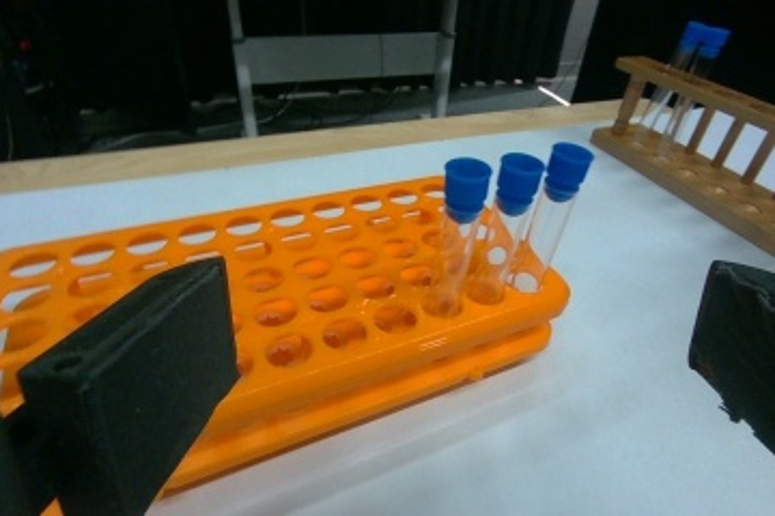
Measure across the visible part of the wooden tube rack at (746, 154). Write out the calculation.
Physical size ≈ 9.3 cm
Edges: (721, 221), (766, 103)
Apparent size = √((766 − 721)² + (221 − 103)²) = 126 px
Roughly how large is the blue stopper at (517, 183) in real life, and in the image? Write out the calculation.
Physical size ≈ 2.3 cm
Edges: (510, 215), (525, 155)
Apparent size = √((525 − 510)² + (215 − 155)²) = 62 px
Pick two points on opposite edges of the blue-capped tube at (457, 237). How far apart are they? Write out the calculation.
Physical size ≈ 1.4 cm
Edges: (439, 234), (475, 241)
Apparent size = √((475 − 439)² + (241 − 234)²) = 37 px
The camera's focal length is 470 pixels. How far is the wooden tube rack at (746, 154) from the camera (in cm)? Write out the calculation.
Distance from the camera = focal length × physical size / apparent size = 470 × 9.3 / 126 = 34.7 cm
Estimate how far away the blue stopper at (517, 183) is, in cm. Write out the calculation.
Distance from the camera = focal length × physical size / apparent size = 470 × 2.3 / 62 = 17.4 cm
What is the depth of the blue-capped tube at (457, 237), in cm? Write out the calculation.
Distance from the camera = focal length × physical size / apparent size = 470 × 1.4 / 37 = 17.8 cm
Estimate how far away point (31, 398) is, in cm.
5.2
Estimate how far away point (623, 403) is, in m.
0.231
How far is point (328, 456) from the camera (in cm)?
19.5
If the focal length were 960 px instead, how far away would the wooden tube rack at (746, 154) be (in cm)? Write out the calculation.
Distance from the camera = focal length × physical size / apparent size = 960 × 9.3 / 126 = 70.9 cm
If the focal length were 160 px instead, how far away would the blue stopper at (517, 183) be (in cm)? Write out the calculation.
Distance from the camera = focal length × physical size / apparent size = 160 × 2.3 / 62 = 5.9 cm
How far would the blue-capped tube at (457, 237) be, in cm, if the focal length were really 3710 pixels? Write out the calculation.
Distance from the camera = focal length × physical size / apparent size = 3710 × 1.4 / 37 = 140.4 cm
